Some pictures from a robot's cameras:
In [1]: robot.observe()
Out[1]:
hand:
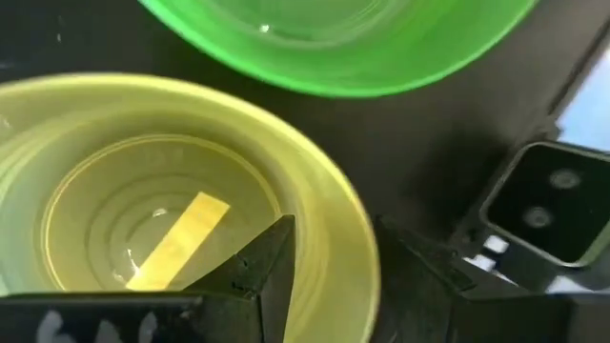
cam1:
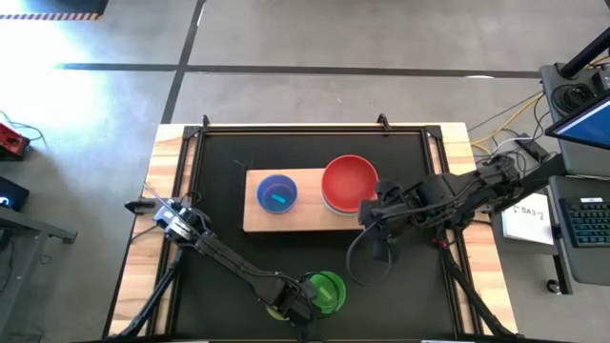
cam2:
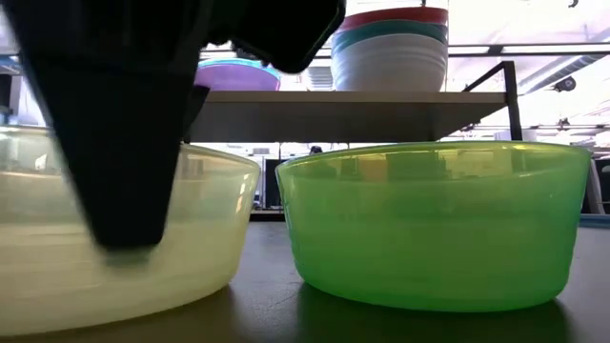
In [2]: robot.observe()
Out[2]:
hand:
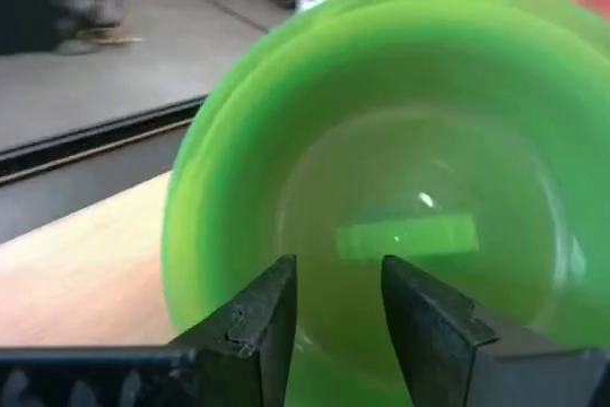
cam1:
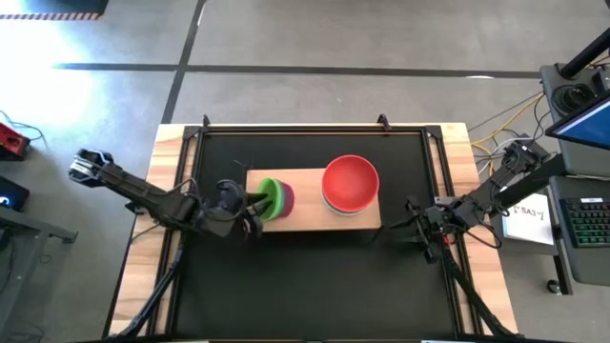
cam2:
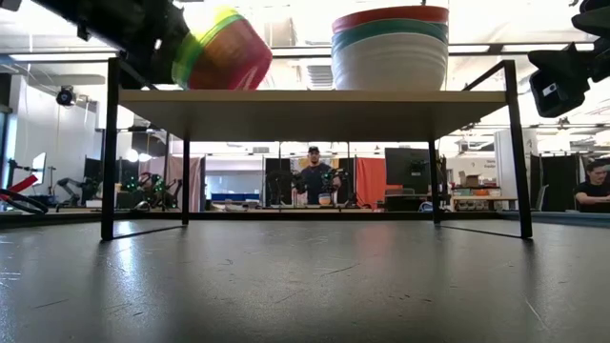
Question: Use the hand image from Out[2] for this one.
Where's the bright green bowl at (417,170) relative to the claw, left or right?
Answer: Right.

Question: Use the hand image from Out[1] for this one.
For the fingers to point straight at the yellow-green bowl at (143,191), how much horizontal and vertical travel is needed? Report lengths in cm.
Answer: Left by 7.1cm, up by 1.1cm.

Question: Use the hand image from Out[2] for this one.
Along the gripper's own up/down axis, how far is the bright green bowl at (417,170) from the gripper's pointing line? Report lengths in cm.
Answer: Up by 2.5cm.

